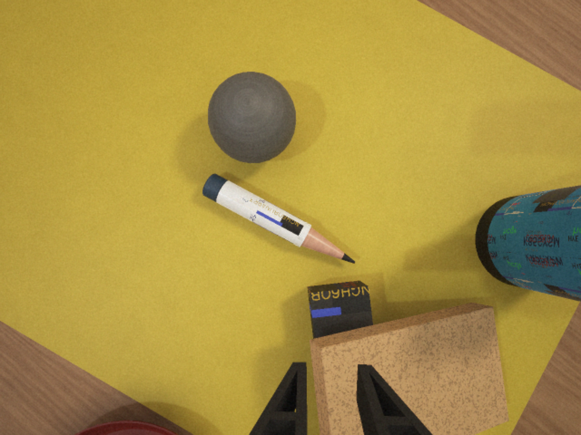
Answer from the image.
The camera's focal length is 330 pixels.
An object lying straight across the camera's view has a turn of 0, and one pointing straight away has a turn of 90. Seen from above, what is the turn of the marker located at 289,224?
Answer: 28 deg.
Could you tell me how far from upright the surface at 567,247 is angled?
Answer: 0 deg.
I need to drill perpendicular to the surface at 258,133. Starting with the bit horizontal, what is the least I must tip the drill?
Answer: 52 deg.
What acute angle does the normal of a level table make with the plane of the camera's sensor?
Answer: 87 deg.
